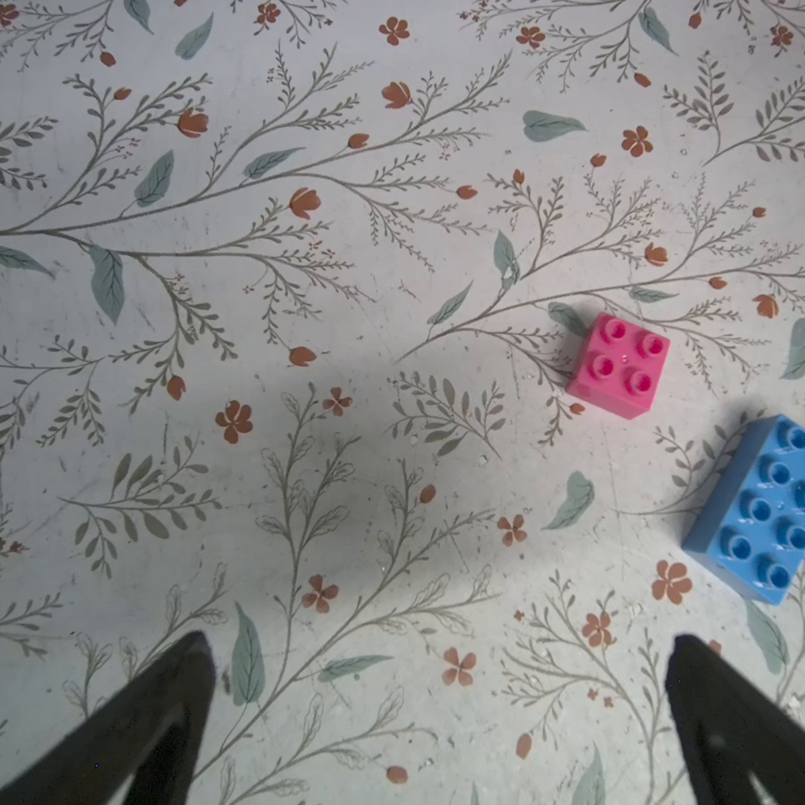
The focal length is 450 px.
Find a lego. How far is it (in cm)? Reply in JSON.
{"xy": [616, 378], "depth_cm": 18.6}
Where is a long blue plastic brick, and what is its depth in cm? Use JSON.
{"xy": [754, 529], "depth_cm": 17.4}
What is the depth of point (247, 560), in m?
0.188
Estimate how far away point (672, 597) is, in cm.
18.6
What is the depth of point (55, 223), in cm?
22.0
